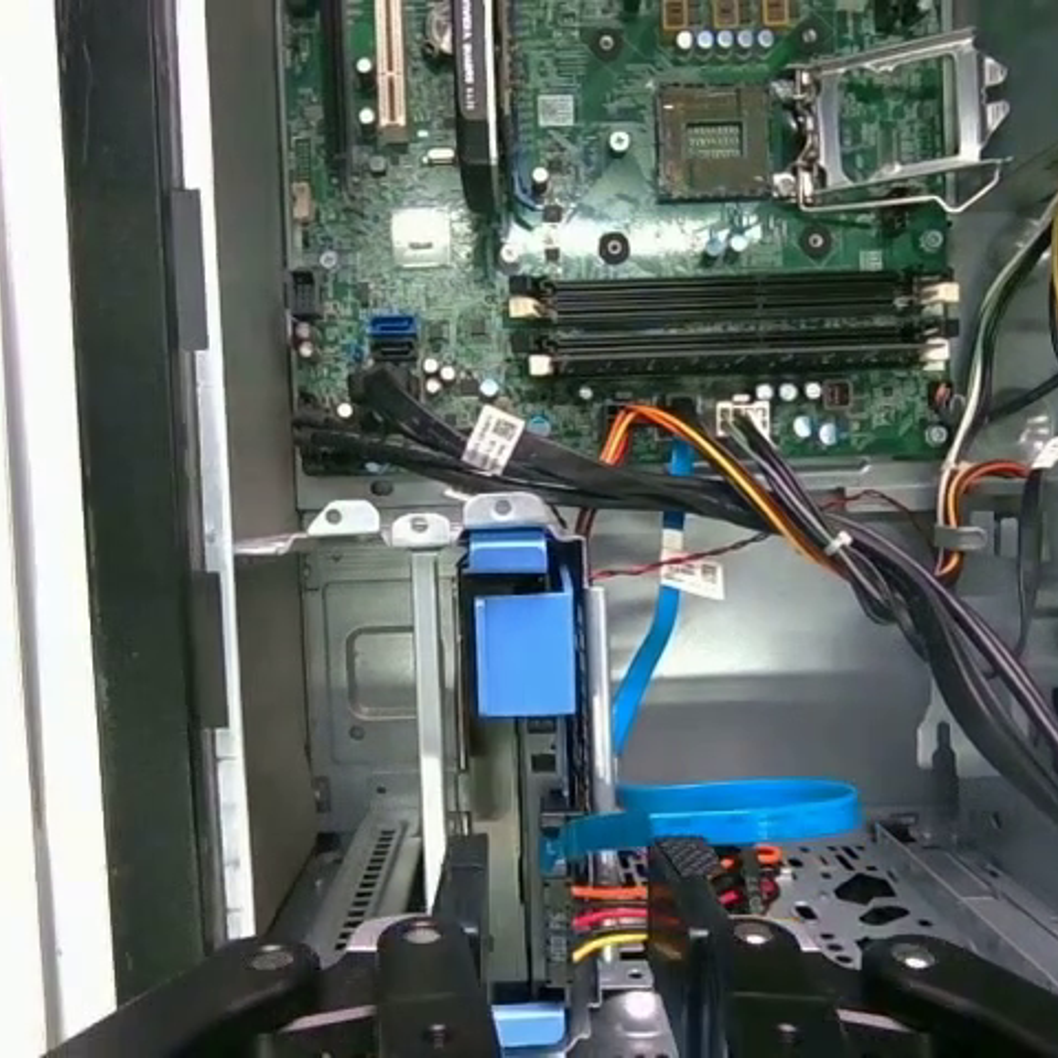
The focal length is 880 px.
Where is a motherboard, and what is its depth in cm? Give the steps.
Position in the image: (549, 219)
Endpoints: (289, 229), (946, 229)
Span in pixels = 946 − 289 = 657 px
Physical span ≈ 24.5 cm
Distance = focal length × physical span ÷ span in pixels = 880 × 24.5 ÷ 657 = 32.8 cm
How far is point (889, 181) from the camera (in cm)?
31.9
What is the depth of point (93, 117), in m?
0.17
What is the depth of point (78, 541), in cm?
17.2
